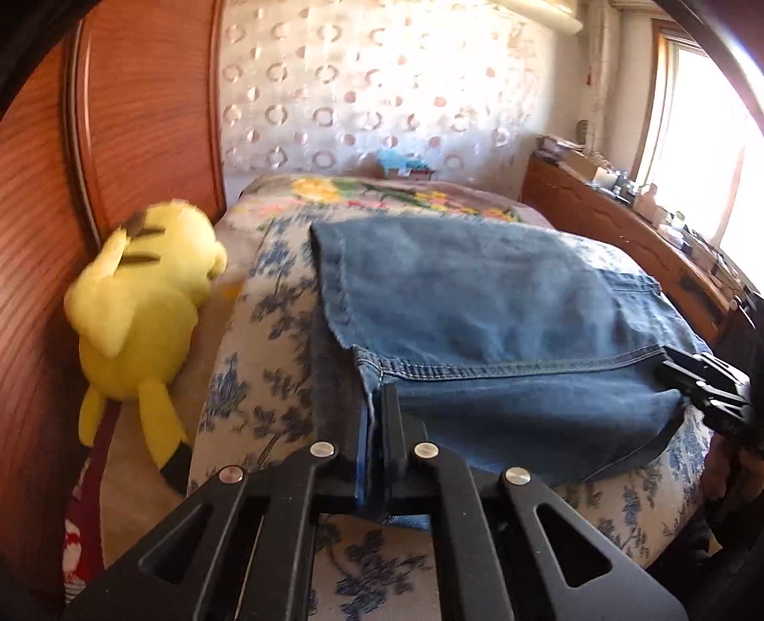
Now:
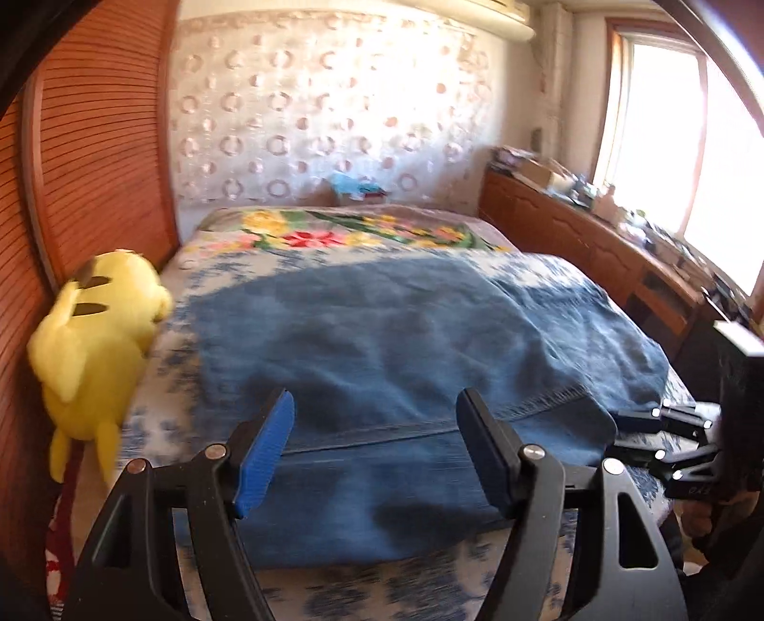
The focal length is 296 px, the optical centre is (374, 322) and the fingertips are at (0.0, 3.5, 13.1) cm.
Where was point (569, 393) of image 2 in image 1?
[652, 350]
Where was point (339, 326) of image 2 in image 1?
[460, 272]
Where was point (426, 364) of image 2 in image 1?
[544, 313]
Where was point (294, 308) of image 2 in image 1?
[420, 247]
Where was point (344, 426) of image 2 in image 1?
[491, 359]
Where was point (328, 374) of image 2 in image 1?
[462, 313]
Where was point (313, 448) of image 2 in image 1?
[466, 376]
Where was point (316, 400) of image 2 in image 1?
[456, 333]
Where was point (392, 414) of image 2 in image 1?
[527, 353]
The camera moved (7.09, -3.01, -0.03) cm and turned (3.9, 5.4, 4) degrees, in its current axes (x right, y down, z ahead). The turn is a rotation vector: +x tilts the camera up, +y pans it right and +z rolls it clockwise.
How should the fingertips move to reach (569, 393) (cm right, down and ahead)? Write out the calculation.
In image 1: (652, 350)
Lens distortion: too large to triangulate
Estimated depth ≈ 18.3 cm
Right of the camera ≈ 14.7 cm
Down from the camera ≈ 5.3 cm
Offset = (right, down, depth) − fingertips = (14.7, 5.3, 18.3) − (0.0, 3.5, 13.1) = (14.7, 1.8, 5.2) cm
Between the fingers? no
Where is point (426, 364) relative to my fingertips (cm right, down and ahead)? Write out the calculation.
In image 1: (544, 313)
Lens distortion: too large to triangulate
Estimated depth ≈ 20.7 cm
Right of the camera = (x − centre x) × depth ÷ focal length = (426 − 374) × 20.7 ÷ 296 = 3.6 cm
Down from the camera = (y − centre y) × depth ÷ focal length = (364 − 322) × 20.7 ÷ 296 = 2.9 cm
Offset = (right, down, depth) − fingertips = (3.6, 2.9, 20.7) − (0.0, 3.5, 13.1) = (3.6, -0.6, 7.6) cm
Between the fingers? no
